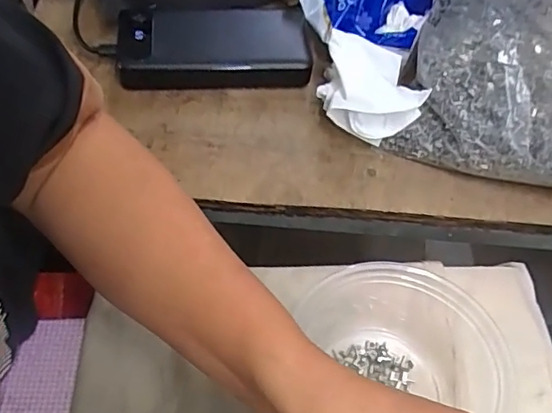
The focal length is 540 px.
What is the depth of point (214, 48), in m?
0.431
